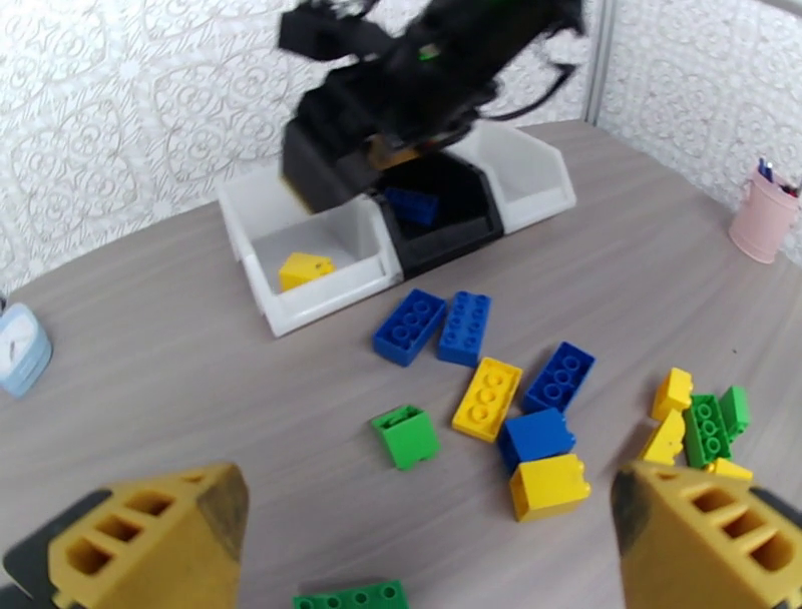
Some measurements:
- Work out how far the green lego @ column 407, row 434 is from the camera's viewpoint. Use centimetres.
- Approximately 25.6 centimetres.
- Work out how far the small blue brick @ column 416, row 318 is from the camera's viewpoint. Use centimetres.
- Approximately 34.0 centimetres.
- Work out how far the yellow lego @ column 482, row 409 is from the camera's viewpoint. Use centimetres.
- Approximately 29.0 centimetres.
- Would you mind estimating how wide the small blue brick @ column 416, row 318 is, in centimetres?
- Close to 3.7 centimetres.
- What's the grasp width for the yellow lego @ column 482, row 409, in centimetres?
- 3.3 centimetres
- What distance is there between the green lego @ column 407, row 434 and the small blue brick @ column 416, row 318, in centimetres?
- About 10.9 centimetres apart.
